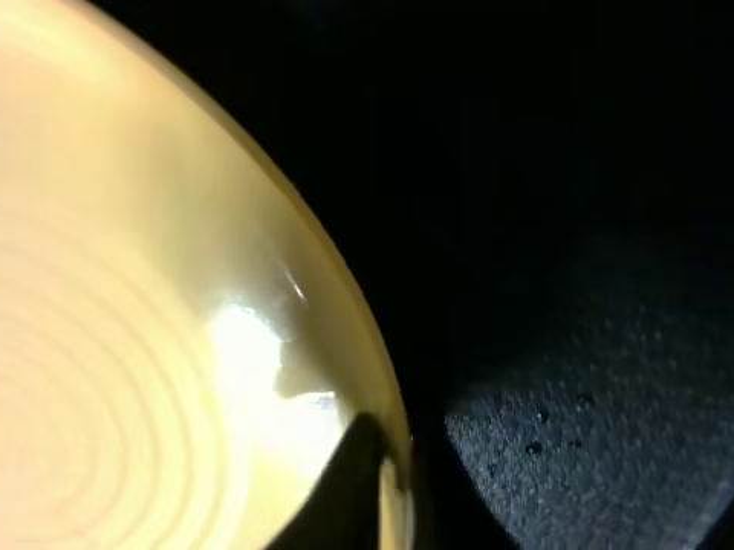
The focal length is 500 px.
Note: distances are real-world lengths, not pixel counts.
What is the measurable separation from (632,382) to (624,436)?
0.012m

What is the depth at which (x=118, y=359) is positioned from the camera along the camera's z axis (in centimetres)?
10.1

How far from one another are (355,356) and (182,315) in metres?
0.034

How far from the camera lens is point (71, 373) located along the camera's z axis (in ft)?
0.341

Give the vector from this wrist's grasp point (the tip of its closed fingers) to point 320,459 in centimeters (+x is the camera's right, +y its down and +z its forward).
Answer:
(-1.4, 0.4, 0.8)

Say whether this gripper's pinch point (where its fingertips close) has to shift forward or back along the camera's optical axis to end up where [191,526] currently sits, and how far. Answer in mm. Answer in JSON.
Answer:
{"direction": "forward", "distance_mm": 19}

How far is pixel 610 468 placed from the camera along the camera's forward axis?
0.099 metres

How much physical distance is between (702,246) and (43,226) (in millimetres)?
118

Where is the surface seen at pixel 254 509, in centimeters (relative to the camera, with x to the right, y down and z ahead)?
(-2.5, 5.2, 11.1)

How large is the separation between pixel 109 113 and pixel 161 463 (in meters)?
0.072

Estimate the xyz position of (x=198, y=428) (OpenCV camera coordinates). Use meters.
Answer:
(-0.035, 0.032, 0.104)

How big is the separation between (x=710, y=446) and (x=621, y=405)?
20mm

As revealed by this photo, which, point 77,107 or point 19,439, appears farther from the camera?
point 19,439

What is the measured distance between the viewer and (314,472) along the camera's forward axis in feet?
0.344

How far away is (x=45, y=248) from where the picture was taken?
0.312ft

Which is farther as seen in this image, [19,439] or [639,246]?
[19,439]

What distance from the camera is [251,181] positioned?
0.280 ft

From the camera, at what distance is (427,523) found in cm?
6.1

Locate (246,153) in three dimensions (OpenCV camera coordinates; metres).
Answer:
(-0.020, -0.020, 0.084)

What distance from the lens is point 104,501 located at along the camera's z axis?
0.376ft

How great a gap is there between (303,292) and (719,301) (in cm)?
7.5

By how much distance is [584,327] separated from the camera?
3.55 inches

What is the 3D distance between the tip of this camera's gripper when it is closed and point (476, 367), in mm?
24

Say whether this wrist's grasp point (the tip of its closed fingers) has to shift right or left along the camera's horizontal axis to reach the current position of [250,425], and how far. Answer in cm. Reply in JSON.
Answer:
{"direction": "left", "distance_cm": 2.8}
